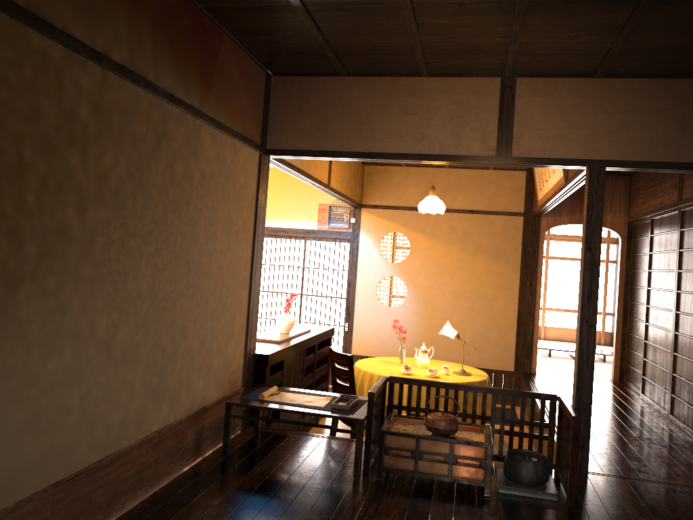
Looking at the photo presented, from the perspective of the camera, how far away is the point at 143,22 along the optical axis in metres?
2.78

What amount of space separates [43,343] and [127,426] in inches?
30.9

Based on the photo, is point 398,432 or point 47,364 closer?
point 47,364

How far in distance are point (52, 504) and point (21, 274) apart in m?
0.94

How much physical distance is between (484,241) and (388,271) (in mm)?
1324

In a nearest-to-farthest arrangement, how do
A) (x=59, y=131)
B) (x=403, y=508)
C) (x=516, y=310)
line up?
(x=59, y=131)
(x=403, y=508)
(x=516, y=310)

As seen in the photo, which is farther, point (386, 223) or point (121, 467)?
point (386, 223)

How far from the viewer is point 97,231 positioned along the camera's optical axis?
2538 mm

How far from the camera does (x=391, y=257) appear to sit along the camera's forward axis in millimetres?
12228

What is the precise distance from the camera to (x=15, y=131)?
2054 millimetres

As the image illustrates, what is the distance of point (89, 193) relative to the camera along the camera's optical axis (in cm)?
247

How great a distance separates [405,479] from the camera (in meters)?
3.56

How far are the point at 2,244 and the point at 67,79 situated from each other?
0.69m

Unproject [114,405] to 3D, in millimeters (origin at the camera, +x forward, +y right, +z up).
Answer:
(2738, -1061, -742)

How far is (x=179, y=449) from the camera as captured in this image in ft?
11.1

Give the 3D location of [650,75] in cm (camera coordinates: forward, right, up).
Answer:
(389, 197, 108)

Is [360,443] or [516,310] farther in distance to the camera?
[516,310]

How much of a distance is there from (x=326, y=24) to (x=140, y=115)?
1234mm

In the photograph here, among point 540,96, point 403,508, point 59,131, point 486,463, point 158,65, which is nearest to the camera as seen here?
point 59,131

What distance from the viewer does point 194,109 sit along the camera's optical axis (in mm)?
3288

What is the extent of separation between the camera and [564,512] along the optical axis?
324 centimetres

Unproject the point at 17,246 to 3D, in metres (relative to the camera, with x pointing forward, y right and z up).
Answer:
(2.10, -1.15, -0.01)

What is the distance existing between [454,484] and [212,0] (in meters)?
3.05
